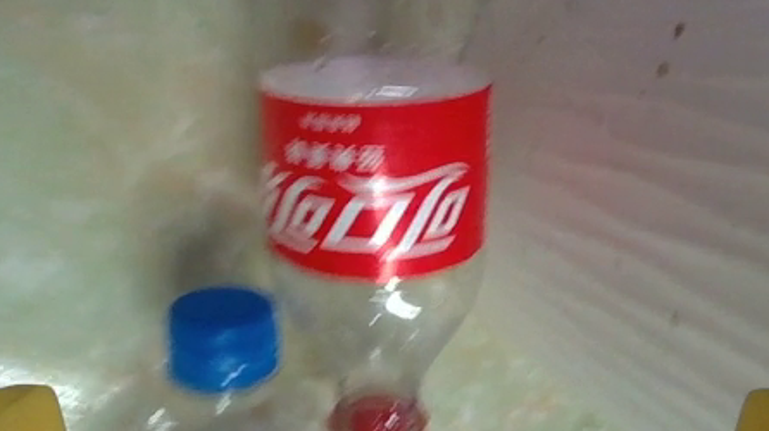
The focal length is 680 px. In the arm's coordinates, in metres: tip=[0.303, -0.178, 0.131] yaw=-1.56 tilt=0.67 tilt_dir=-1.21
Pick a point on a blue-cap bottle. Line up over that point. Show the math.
Blue-cap bottle: at (223, 338)
Going straight down, the gripper lands at: (146, 176)
Error right in the image ≈ 0.006 m
Error up in the image ≈ -0.034 m
Image right, in the arm's axes = (cos(yaw), sin(yaw)) = (cos(-1.56), sin(-1.56)) = (0.011, -1.000)
Image up, in the arm's axes = (-sin(yaw), cos(yaw)) = (1.000, 0.011)
Move = error right × image right + error up × image up = 0.006 × (0.011, -1.000) + (-0.034) × (1.000, 0.011) = (-0.034, -0.006) m
New position = tip + move = (0.303, -0.178) + (-0.034, -0.006) = (0.269, -0.184) m
Distance to move = √((-0.034)² + (-0.006)²) = 0.035 m
Already lined up (within 0.02 m)? 0.035 ≥ 0.02, so no
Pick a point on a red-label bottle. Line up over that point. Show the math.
Red-label bottle: at (376, 187)
Going straight down, the gripper lands at: (146, 176)
Error right in the image ≈ 0.036 m
Error up in the image ≈ 0.007 m
Image right, in the arm's axes = (cos(yaw), sin(yaw)) = (cos(-1.56), sin(-1.56)) = (0.011, -1.000)
Image up, in the arm's axes = (-sin(yaw), cos(yaw)) = (1.000, 0.011)
Move = error right × image right + error up × image up = 0.036 × (0.011, -1.000) + 0.007 × (1.000, 0.011) = (0.007, -0.036) m
New position = tip + move = (0.303, -0.178) + (0.007, -0.036) = (0.310, -0.214) m
Distance to move = √(0.007² + (-0.036)²) = 0.037 m
Already lined up (within 0.02 m)? 0.037 ≥ 0.02, so no
